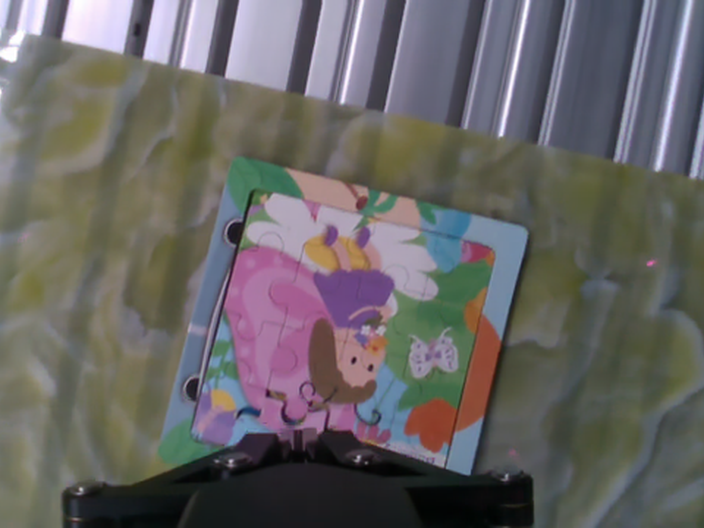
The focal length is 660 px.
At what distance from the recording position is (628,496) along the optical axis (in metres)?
0.339

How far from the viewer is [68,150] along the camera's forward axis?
1.022ft

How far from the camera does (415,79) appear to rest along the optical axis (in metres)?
0.331

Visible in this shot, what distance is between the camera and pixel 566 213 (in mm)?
336

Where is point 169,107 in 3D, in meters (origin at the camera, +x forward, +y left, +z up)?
(0.316, 0.089, 0.076)

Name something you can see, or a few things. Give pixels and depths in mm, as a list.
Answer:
- puzzle (349,307): 319 mm

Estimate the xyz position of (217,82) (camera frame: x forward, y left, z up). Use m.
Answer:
(0.319, 0.065, 0.088)

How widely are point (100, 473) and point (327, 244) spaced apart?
0.154m

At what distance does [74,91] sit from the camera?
1.023 feet

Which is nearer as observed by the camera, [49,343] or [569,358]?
[49,343]

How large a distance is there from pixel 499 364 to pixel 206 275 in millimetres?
150

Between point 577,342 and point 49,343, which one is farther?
point 577,342

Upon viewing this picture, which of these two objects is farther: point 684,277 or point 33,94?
point 684,277

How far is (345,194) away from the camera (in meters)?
0.320

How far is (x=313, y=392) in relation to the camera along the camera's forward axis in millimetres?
317

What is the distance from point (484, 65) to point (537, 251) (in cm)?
9.6

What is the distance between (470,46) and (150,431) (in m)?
0.245

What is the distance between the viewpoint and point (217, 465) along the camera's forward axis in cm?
12.9
